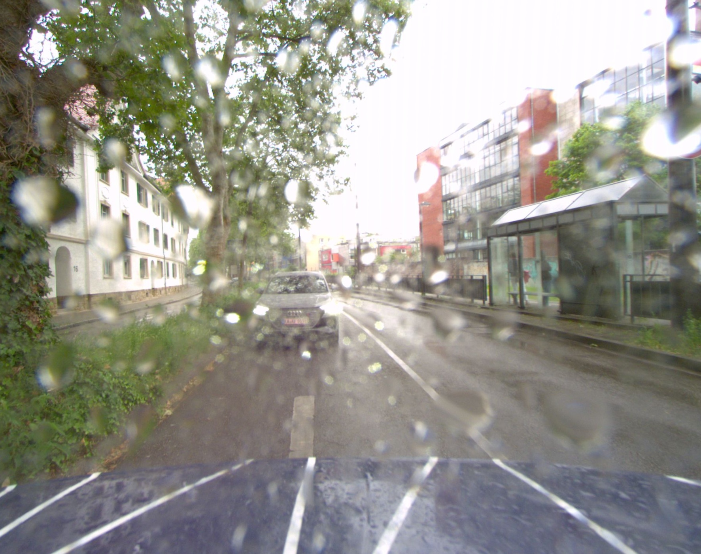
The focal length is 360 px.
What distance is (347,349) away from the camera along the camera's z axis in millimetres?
7810

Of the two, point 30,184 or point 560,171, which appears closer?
point 30,184

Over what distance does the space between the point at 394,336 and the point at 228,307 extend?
4.87m

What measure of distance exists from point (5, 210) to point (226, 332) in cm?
519

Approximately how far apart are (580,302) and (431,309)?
6497 mm

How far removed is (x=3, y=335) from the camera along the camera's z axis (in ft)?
9.18

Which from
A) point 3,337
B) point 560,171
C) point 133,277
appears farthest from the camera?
point 560,171

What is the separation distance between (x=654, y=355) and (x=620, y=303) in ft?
6.73

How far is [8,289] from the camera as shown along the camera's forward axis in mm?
2858

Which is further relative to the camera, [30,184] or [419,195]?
[419,195]

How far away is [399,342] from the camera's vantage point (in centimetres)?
856

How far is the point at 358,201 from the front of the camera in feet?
95.1

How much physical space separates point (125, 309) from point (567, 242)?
20677 mm

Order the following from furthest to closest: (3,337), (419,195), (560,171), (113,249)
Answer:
(419,195), (560,171), (113,249), (3,337)

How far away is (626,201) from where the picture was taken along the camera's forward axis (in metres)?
8.31

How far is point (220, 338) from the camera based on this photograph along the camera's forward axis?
7.55 metres

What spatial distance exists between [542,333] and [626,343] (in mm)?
1626

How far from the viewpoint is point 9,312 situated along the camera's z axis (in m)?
2.87

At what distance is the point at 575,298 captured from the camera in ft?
30.4

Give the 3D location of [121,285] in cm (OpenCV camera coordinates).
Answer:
(-1542, 55, 2251)

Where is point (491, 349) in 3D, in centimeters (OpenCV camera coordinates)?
(278, 146, 762)

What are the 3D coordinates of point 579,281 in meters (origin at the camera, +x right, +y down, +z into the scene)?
(5.31, 0.10, 9.15)

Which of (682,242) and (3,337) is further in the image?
(682,242)
